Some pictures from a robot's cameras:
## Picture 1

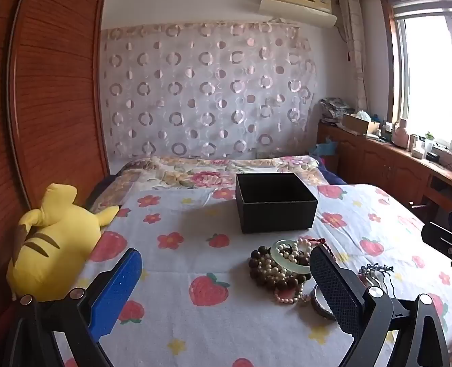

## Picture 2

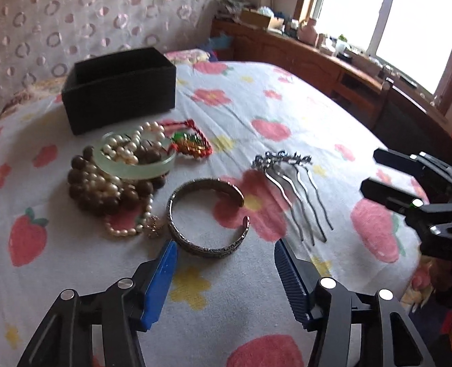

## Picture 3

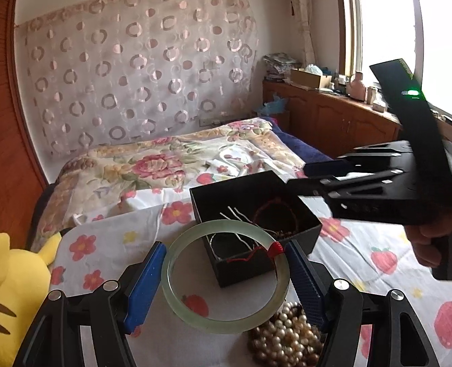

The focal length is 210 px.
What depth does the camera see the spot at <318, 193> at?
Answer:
approx. 163 mm
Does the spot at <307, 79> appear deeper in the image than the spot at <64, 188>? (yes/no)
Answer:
yes
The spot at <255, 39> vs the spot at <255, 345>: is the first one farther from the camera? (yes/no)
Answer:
yes
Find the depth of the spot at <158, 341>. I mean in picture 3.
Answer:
approx. 161 mm
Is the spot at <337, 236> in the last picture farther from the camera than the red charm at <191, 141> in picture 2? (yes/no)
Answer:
yes
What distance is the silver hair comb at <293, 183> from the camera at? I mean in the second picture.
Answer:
approx. 188 mm
